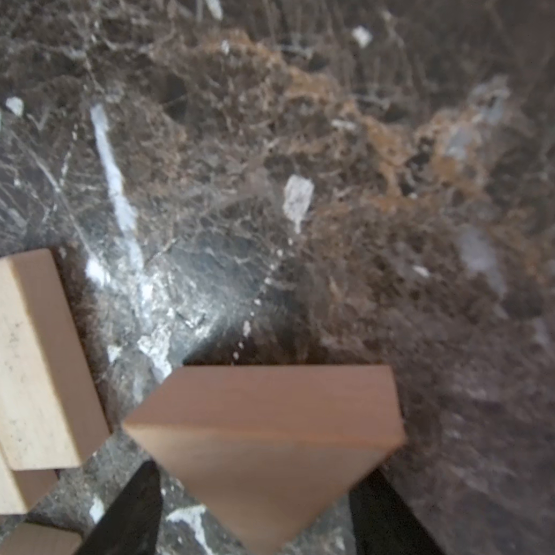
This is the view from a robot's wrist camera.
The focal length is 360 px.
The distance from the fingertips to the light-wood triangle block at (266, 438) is 3.4 centimetres.
